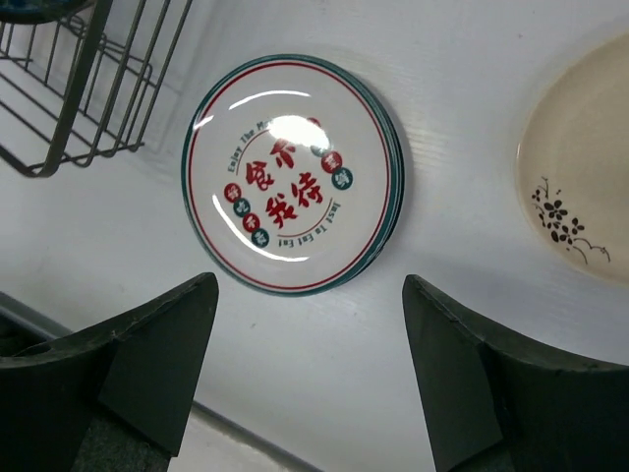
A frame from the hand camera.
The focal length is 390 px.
please estimate depth for point (203, 410)
about 39 cm
please estimate depth for the cream plate at (580, 188)
about 24 cm
please estimate depth for point (289, 394)
about 35 cm
please estimate depth for point (107, 163)
about 39 cm
please estimate depth for point (538, 267)
about 26 cm
please estimate depth for point (561, 33)
about 23 cm
For the log: distance between the cream plate at (580, 188) and point (107, 163)?
about 41 cm
Compare the depth of point (432, 337) and point (252, 344). Which is farther?
point (252, 344)
